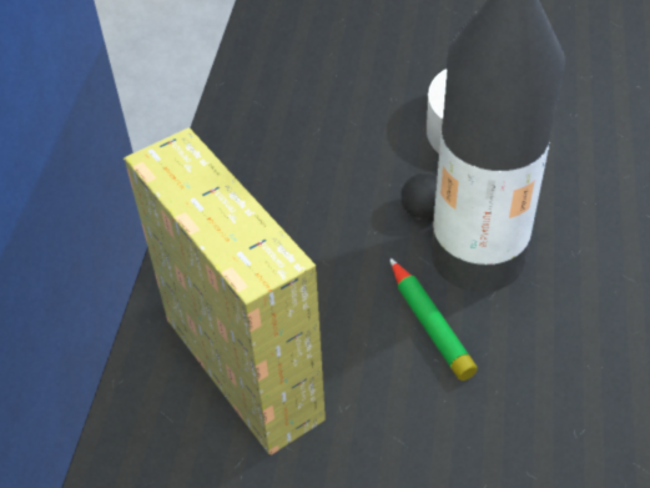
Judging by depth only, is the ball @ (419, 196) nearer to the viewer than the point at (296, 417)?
no
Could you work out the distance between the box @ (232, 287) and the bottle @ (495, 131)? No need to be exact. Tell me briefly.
The 3D distance between the box @ (232, 287) and the bottle @ (495, 131) comes to 24 cm.
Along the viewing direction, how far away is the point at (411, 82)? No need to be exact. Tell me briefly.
Seen from the camera, the point at (411, 82) lies at a depth of 106 cm.
